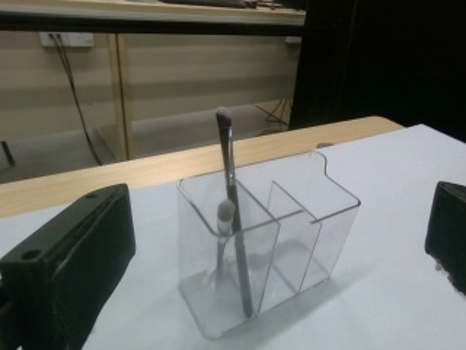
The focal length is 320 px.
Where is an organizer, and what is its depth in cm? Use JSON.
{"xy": [289, 266], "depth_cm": 22.7}
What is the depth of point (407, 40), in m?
1.162
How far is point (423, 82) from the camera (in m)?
1.138
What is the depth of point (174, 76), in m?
1.487
